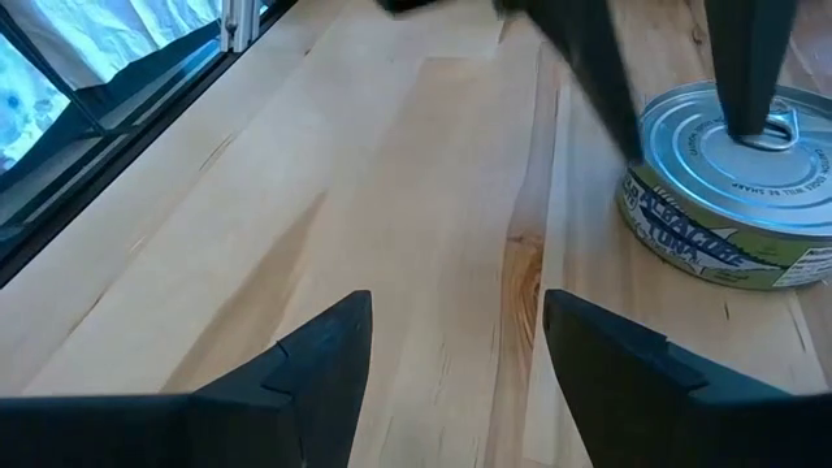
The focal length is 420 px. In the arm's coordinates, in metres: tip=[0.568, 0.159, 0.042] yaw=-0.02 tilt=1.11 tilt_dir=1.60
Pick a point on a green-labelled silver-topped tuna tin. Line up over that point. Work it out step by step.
Green-labelled silver-topped tuna tin: pixel (735, 176)
Going straight down, the gripper lands at: (469, 377)
Offset right in the picture ≈ 0.094 m
Offset up in the picture ≈ 0.050 m
Picture right, in the arm's axes = (cos(yaw), sin(yaw)) = (cos(-0.02), sin(-0.02)) = (1.000, -0.020)
Picture up, in the arm's axes = (-sin(yaw), cos(yaw)) = (0.020, 1.000)
Move = offset right × picture right + offset up × picture up = 0.094 × (1.000, -0.020) + 0.050 × (0.020, 1.000) = (0.095, 0.048) m
New position = tip + move = (0.568, 0.159) + (0.095, 0.048) = (0.663, 0.207) m
Distance to move = √(0.095² + 0.048²) = 0.106 m
Lined up already (within 0.02 m)? 0.106 ≥ 0.02, so no
